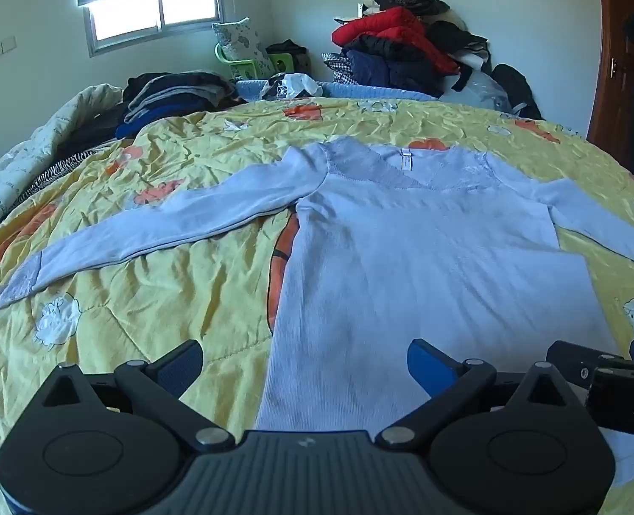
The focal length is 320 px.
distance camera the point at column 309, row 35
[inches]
Close to 87.4 in.
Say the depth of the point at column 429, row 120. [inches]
Around 24.2 in.
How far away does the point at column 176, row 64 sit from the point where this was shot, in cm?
Approximately 180.7 cm.
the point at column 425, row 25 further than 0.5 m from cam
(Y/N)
Y.
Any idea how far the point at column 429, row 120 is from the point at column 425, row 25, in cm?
About 128.2 cm.
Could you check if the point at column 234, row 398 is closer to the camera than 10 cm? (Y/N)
N.
